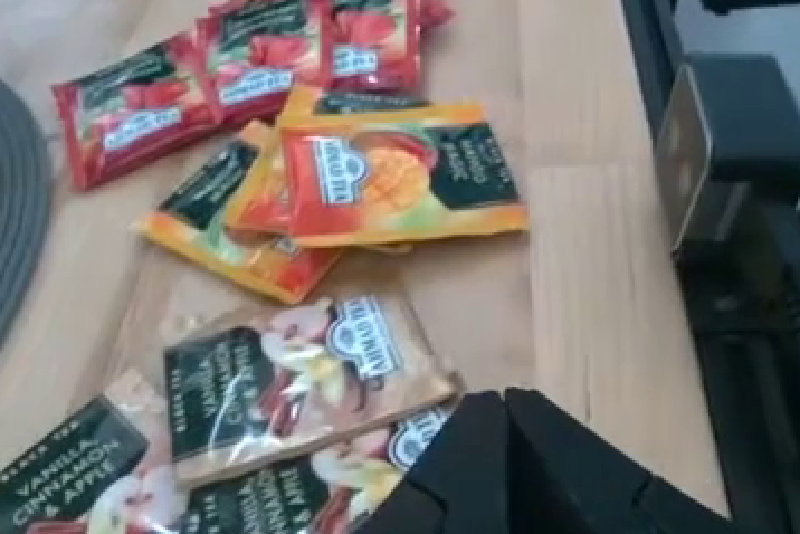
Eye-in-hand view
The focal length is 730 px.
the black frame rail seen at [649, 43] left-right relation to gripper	right
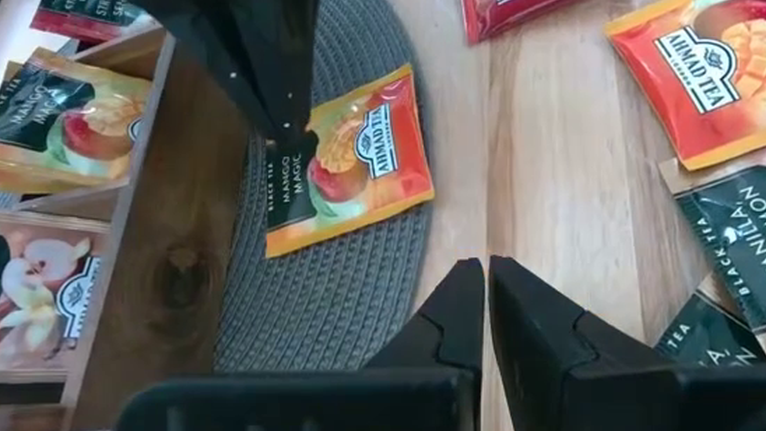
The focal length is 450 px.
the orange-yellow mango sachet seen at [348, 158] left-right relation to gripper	left
